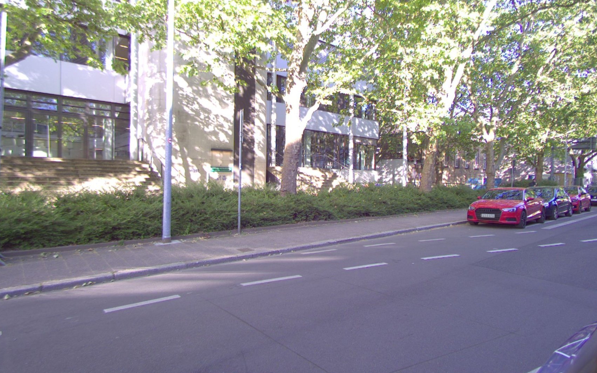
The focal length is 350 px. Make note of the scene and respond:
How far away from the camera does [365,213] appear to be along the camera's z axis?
13502 mm

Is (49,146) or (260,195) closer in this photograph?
(260,195)

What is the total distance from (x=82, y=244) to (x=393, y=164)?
134 ft

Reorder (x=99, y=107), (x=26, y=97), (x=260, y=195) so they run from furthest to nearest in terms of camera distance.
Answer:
(x=99, y=107) > (x=26, y=97) > (x=260, y=195)

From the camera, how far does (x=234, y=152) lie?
1848cm

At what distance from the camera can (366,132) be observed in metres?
33.6

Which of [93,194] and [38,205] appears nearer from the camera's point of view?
[38,205]

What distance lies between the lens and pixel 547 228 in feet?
38.9

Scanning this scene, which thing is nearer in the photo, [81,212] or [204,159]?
[81,212]

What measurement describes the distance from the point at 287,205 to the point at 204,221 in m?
2.81

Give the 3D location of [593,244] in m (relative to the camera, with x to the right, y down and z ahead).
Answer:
(7.24, 1.36, 8.80)

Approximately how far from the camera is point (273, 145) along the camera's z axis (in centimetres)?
2138

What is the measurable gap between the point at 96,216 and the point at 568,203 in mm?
19299

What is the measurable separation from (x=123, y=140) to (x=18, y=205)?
15.7m

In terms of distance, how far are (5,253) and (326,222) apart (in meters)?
8.32

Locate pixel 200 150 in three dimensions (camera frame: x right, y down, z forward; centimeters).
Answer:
(-490, -171, 1717)

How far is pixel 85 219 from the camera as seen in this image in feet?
24.2

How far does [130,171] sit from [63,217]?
781 centimetres

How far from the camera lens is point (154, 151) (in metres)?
16.3

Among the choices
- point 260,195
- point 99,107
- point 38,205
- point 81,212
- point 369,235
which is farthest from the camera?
point 99,107

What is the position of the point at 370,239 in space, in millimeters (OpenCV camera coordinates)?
(1980, 1394, 9662)

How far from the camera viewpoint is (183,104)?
16495mm

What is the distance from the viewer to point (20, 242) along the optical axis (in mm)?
6445
